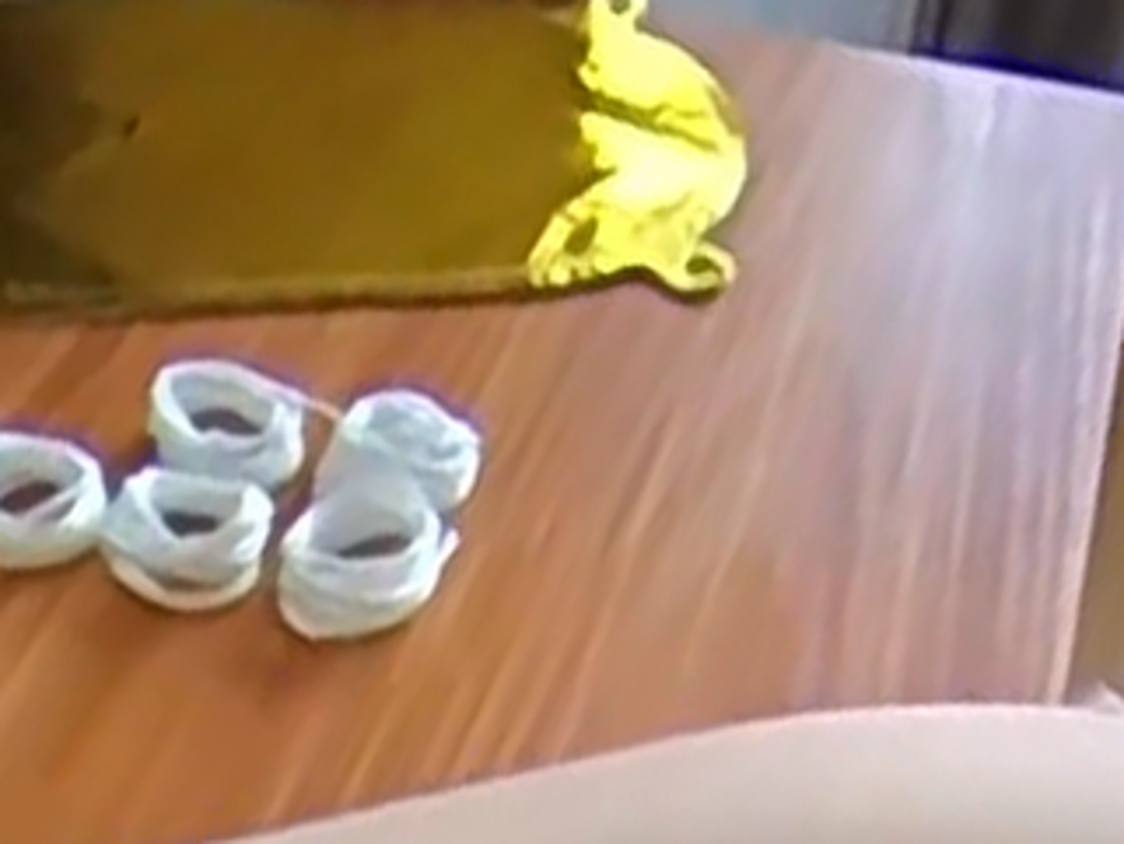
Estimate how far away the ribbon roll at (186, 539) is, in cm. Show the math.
Endpoints: (100, 534), (272, 534)
Physical size: about 3.2 cm
Size in the image = 272 - 100 = 172 px
Focal length: about 2690 px
Depth = focal length * physical size / size in the image = 2690 * 3.2 / 172 = 50.0 cm
